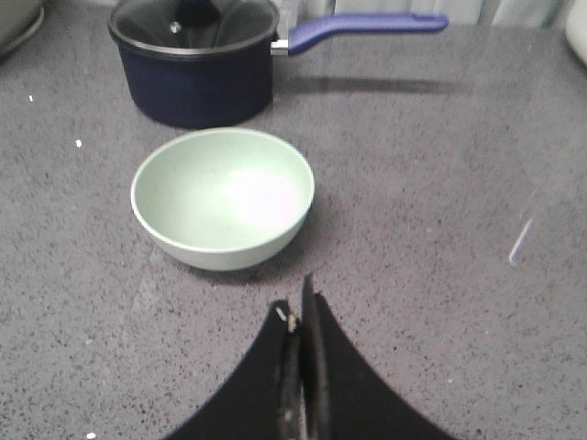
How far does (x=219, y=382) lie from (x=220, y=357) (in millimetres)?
16

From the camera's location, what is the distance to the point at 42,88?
1.662ft

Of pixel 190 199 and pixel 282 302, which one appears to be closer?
pixel 282 302

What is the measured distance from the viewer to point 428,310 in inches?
12.56

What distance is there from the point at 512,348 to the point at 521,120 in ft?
0.911

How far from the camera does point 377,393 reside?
7.3cm

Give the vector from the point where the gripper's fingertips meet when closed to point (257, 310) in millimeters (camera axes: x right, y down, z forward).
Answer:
(-28, 39, 199)

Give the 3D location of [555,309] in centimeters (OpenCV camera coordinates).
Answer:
(18.3, 7.0, 32.1)

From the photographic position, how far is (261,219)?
37.7cm

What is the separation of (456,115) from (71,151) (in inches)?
15.43

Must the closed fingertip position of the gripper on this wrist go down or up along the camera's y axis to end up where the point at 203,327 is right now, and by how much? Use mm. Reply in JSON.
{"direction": "down", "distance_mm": 48}

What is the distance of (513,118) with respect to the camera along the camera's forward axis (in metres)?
0.484

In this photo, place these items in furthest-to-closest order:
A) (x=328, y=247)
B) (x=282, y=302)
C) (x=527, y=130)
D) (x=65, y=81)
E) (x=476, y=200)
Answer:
1. (x=65, y=81)
2. (x=527, y=130)
3. (x=476, y=200)
4. (x=328, y=247)
5. (x=282, y=302)

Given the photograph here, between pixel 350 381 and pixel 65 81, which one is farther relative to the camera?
pixel 65 81

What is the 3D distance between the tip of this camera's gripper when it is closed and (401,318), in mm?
214

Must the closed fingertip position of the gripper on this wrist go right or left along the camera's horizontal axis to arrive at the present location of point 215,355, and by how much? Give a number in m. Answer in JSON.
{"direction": "left", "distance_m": 0.053}

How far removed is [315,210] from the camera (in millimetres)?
386

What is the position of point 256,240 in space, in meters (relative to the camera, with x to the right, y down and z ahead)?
(-0.032, 0.024, 0.361)

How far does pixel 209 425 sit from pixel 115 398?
0.805ft

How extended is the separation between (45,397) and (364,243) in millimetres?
240

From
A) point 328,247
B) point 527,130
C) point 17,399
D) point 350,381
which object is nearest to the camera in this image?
point 350,381

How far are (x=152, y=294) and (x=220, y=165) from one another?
123 millimetres

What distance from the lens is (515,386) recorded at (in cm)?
28.3

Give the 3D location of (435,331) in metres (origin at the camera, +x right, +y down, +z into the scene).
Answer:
(0.094, 0.083, 0.308)

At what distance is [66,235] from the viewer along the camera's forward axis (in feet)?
1.183

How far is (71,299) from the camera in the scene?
32.1cm

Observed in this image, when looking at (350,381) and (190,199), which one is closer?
(350,381)
